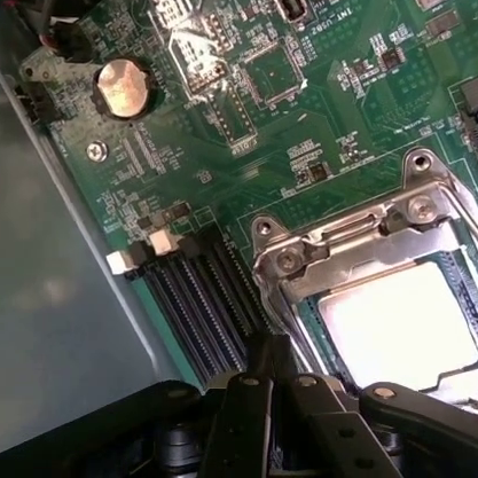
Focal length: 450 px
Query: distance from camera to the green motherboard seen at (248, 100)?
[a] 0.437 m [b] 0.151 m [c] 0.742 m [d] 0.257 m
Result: [b]
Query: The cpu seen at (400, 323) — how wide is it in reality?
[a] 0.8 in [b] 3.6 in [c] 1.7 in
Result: [c]
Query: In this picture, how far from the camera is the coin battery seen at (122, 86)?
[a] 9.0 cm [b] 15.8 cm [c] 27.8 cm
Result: [b]
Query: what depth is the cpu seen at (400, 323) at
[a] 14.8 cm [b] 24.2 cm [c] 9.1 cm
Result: [a]
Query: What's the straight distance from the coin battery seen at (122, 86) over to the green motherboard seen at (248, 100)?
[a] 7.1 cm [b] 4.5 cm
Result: [b]
